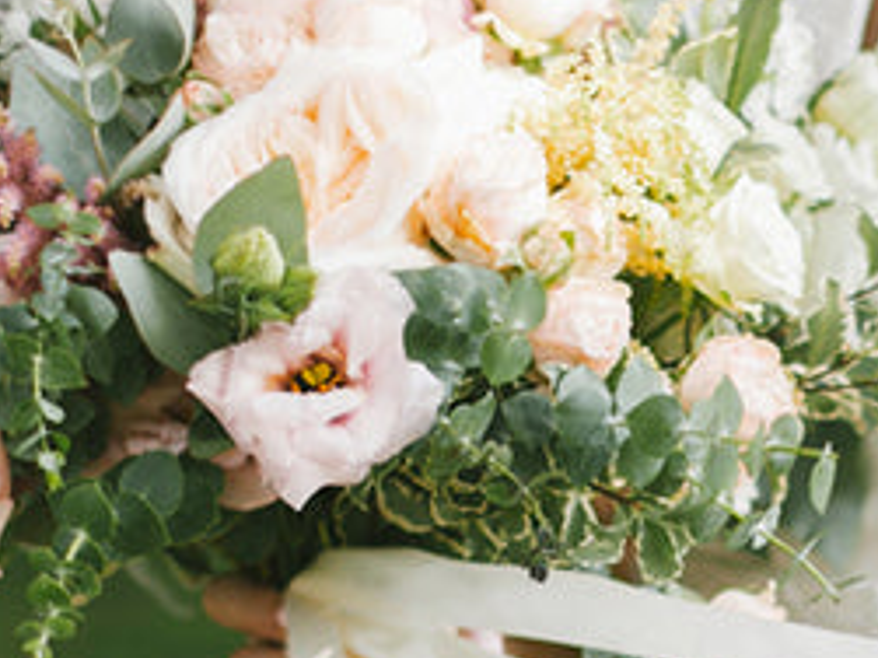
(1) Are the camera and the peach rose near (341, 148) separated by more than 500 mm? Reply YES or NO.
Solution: YES
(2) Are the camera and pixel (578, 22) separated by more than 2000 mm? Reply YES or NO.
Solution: NO
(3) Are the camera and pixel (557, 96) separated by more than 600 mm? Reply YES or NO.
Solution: YES
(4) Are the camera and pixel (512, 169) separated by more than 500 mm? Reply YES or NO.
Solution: YES
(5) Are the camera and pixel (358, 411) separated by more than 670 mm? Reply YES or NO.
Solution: YES
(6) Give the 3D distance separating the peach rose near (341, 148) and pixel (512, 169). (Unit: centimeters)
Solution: 5.5
